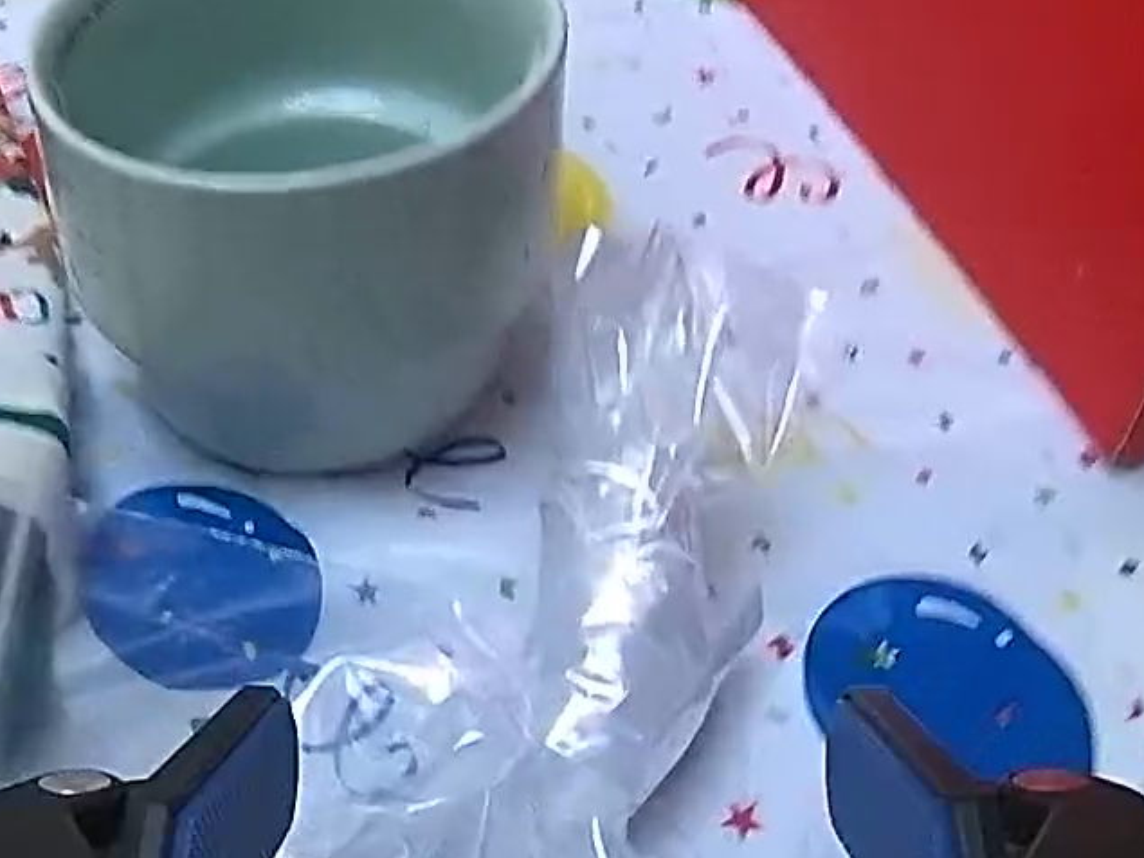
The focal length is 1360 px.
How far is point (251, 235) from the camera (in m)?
0.182
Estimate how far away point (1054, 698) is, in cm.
21.1
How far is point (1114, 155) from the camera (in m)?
0.224
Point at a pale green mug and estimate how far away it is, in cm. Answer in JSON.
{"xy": [299, 202], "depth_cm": 17.9}
